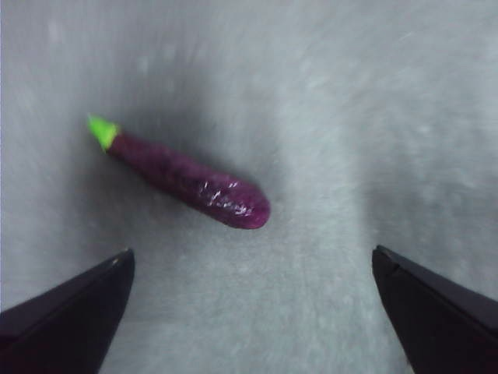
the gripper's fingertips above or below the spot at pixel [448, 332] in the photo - above
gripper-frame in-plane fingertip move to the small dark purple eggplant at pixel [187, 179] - 58 millimeters left / 28 millimeters down
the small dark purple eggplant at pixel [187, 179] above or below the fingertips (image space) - above
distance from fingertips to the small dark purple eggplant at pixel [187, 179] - 184 millimeters
